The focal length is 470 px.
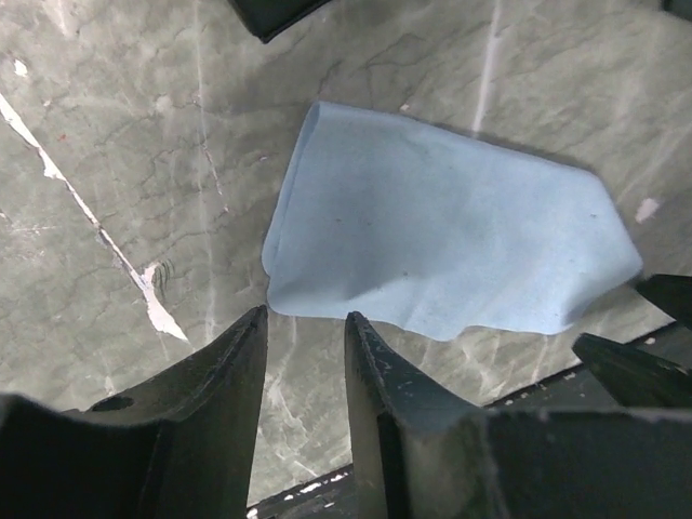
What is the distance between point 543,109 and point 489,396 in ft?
0.423

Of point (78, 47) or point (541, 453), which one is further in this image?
point (78, 47)

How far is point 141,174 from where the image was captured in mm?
122

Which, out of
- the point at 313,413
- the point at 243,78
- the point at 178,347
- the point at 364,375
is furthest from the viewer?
the point at 313,413

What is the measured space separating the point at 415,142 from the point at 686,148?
0.103m

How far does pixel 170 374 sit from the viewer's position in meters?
0.090

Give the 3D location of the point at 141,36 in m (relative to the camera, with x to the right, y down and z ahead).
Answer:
(-0.048, -0.052, 0.106)

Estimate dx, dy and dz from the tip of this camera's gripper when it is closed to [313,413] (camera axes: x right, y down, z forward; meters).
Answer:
(-0.001, 0.045, 0.042)

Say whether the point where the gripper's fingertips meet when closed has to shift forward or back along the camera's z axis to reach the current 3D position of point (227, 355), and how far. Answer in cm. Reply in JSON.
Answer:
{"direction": "back", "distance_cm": 4.8}

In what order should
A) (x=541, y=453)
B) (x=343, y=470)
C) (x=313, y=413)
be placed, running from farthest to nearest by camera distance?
(x=343, y=470)
(x=313, y=413)
(x=541, y=453)

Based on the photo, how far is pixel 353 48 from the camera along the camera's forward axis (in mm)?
120

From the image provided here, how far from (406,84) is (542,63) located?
4.1cm

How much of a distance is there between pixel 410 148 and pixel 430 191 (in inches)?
0.64

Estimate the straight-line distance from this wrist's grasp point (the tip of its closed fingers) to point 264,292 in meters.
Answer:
0.016

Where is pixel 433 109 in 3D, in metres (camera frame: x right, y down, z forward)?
(0.025, -0.043, 0.135)

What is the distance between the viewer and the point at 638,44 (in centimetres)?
14.2

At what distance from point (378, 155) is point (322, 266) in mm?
40

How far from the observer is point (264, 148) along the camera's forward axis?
0.419 ft

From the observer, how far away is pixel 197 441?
2.64 inches

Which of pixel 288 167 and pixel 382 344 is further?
pixel 288 167

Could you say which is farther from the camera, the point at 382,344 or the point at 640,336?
the point at 640,336

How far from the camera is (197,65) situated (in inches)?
4.43

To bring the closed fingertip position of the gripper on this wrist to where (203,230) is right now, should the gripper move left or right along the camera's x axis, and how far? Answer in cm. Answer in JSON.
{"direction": "left", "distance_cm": 2.9}

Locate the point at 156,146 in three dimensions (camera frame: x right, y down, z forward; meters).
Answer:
(-0.050, -0.030, 0.120)

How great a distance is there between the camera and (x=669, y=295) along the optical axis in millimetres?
184

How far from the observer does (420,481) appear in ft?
0.158
